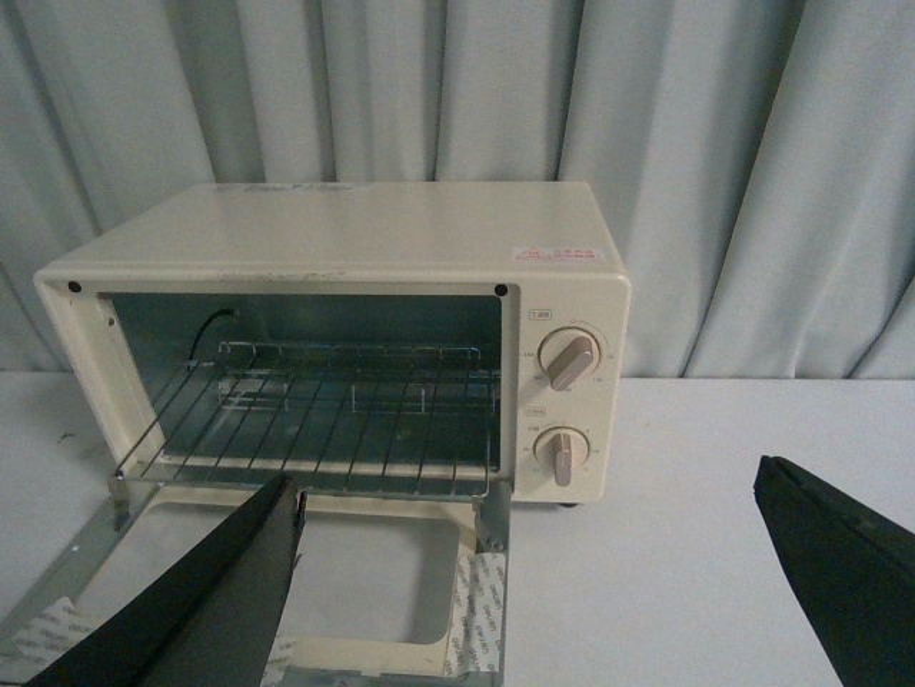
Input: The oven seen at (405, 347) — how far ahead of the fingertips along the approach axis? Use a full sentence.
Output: Moving straight along its axis, the tool tip reaches the level of the oven seen at (405, 347) after 39.5 cm.
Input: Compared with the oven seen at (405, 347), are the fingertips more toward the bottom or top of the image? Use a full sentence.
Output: The fingertips are nearer the bottom of the image than the oven seen at (405, 347).
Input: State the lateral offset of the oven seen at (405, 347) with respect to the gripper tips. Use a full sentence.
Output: The arm's lateral step to align the jaws with the oven seen at (405, 347) is 6.0 cm to the left.
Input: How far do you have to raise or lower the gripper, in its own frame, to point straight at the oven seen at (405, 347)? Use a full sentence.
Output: For the arm to point straight at the oven seen at (405, 347), its up/down shift in the gripper frame is 19.9 cm down.
